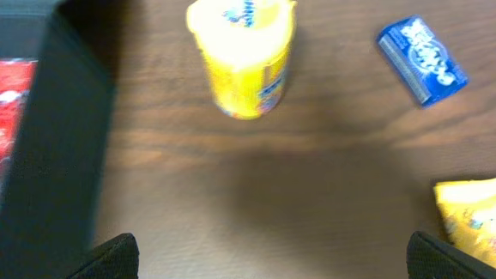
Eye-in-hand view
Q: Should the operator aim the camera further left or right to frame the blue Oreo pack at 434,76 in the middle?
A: right
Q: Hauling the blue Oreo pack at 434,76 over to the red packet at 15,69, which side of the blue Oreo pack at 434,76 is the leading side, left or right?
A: left
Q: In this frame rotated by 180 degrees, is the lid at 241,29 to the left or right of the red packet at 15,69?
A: left
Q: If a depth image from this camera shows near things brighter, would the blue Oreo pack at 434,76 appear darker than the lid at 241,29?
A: yes
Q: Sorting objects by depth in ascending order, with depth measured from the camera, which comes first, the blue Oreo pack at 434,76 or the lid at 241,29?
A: the lid
